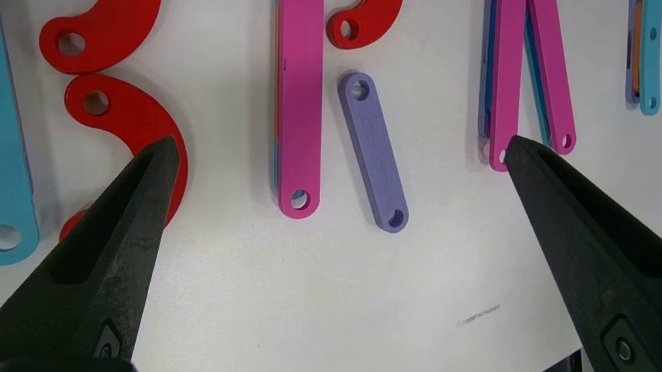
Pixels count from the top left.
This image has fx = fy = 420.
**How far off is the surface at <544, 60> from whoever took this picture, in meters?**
approx. 0.259 m

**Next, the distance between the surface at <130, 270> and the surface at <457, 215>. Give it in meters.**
approx. 0.211 m

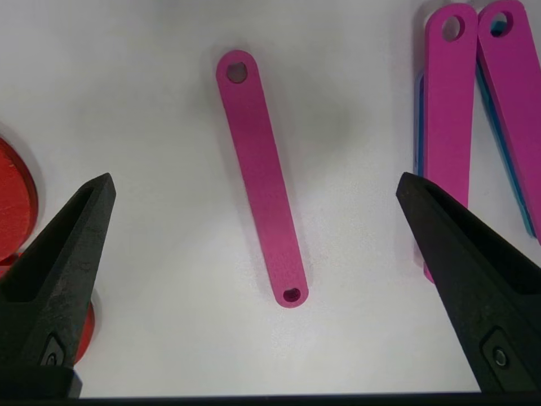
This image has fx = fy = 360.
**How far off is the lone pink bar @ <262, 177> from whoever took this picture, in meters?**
approx. 0.167 m

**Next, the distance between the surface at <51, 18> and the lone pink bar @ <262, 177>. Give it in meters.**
approx. 0.109 m

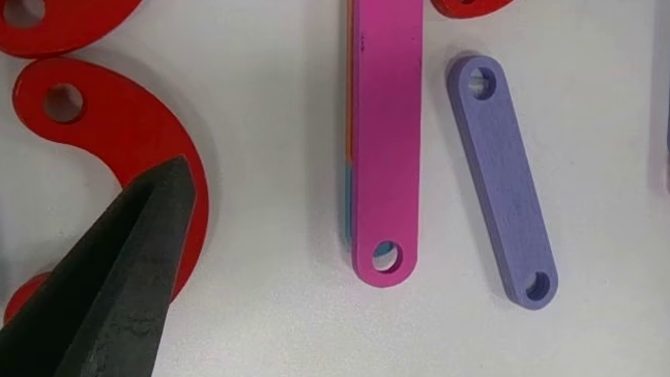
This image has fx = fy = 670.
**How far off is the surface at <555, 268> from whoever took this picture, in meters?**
approx. 0.219 m

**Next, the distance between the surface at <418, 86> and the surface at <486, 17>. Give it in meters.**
approx. 0.038 m

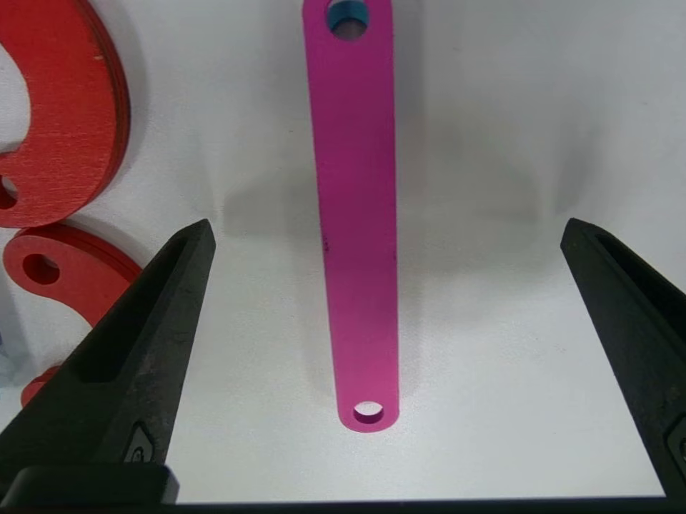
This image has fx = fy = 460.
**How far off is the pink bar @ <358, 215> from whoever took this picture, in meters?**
approx. 0.119 m

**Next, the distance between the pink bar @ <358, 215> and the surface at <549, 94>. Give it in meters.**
approx. 0.057 m

